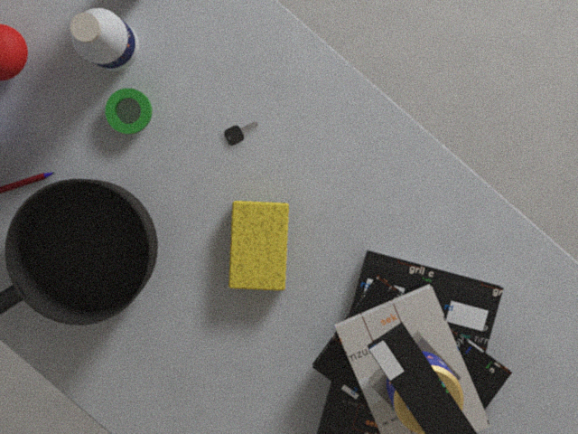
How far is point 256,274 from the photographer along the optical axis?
5.074 ft

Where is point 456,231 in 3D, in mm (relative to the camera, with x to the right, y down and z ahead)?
(206, 18, 1575)

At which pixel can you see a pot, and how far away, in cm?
(79, 251), 157.2 cm

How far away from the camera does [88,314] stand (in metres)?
1.55

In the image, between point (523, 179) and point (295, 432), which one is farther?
point (523, 179)

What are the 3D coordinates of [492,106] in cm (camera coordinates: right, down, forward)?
(38.7, -21.0, 243.9)

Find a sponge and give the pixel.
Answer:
(258,245)

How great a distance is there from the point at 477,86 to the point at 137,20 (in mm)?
1029

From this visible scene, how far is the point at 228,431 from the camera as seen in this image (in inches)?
62.46

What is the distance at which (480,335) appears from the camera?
1.56 m

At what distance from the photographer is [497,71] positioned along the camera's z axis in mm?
2436

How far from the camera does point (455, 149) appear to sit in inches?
96.18

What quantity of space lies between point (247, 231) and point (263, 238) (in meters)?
0.02

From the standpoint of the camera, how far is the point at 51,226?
5.153 ft

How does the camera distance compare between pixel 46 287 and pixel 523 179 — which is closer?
pixel 46 287

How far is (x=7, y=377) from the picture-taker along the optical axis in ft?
8.08

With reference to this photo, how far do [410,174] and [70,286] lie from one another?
1.438ft

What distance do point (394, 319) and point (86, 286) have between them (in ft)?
1.25
